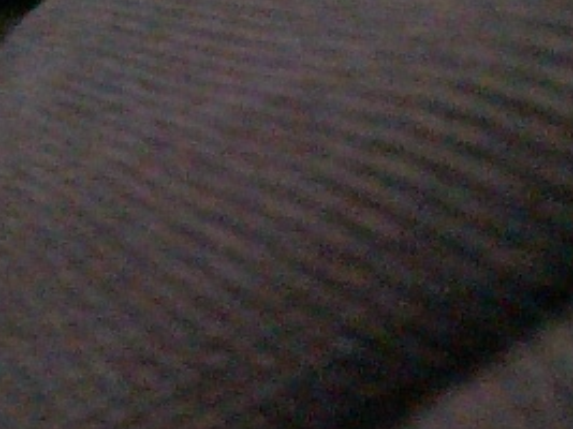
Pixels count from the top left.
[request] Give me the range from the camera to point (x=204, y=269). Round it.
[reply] 6 cm
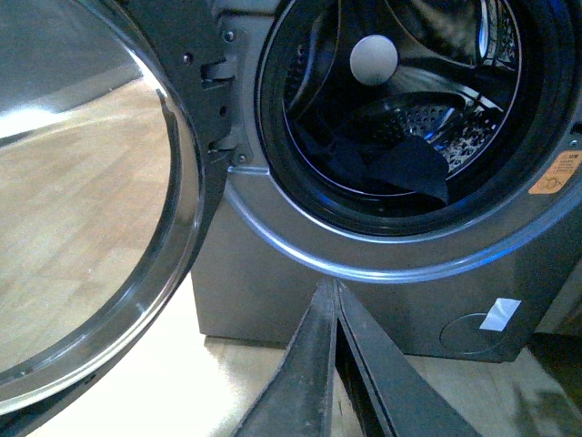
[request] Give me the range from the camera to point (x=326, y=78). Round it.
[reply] 79 cm
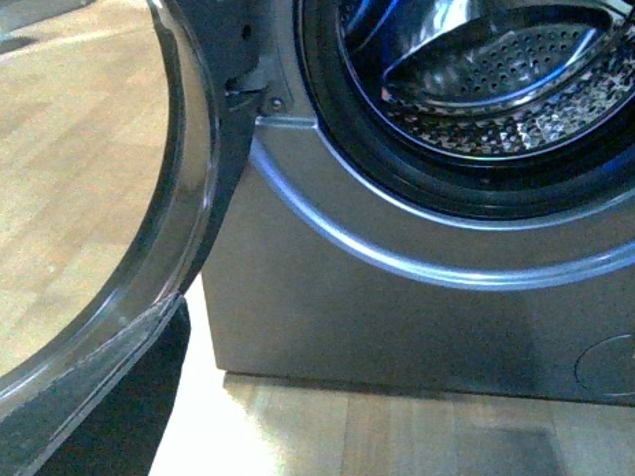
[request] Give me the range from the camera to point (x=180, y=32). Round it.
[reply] 28 cm
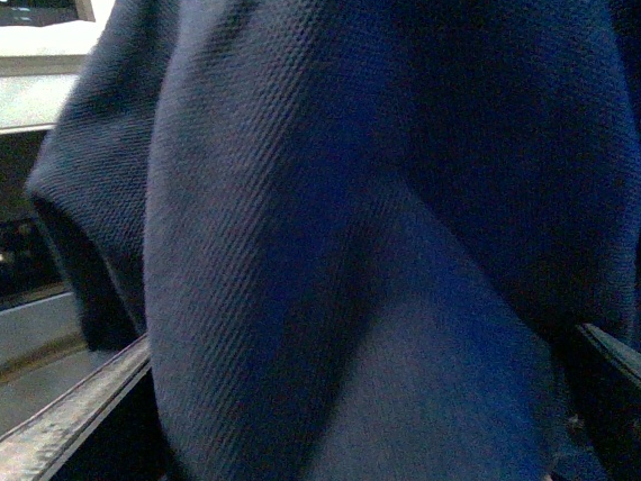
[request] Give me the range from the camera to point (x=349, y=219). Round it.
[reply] 7 cm
